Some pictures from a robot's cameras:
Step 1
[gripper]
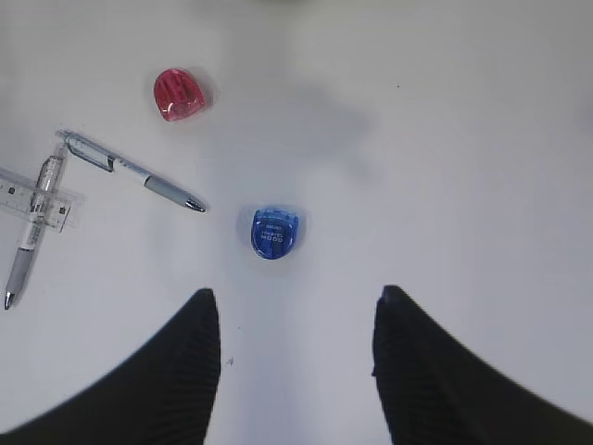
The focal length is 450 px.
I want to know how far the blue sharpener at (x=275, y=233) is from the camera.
37 centimeters
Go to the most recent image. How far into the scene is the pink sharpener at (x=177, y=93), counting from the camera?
39 centimeters
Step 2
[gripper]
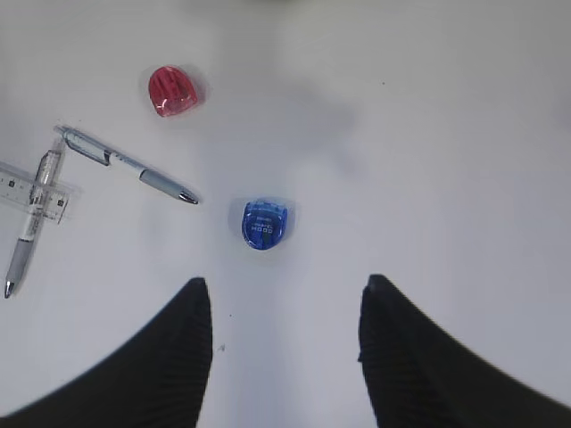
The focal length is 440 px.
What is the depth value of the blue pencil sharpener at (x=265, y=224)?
37 centimeters
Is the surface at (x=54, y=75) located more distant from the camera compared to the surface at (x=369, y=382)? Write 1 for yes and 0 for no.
1
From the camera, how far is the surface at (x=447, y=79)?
38 centimeters
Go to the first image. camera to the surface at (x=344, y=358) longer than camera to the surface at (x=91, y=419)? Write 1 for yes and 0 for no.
1
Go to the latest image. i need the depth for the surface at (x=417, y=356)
8 centimeters
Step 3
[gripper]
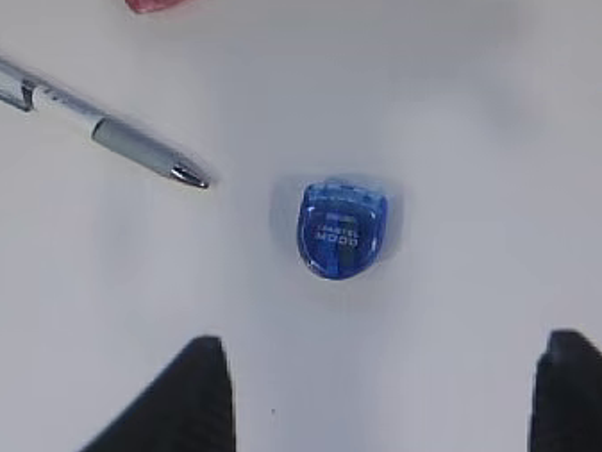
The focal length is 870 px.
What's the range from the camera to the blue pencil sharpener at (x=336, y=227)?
37 centimeters
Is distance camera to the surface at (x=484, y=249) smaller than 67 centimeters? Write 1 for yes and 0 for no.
1
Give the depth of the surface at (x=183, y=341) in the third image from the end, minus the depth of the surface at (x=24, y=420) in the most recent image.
-33 centimeters
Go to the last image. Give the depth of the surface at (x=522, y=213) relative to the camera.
38 centimeters
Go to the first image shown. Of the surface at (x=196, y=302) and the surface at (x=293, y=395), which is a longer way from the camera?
the surface at (x=293, y=395)
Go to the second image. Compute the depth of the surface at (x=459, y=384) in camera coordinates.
7 centimeters
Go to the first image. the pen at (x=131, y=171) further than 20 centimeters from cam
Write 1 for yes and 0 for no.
1
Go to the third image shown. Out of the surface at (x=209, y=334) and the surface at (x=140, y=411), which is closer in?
the surface at (x=140, y=411)
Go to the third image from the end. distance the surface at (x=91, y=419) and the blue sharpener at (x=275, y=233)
30 centimeters
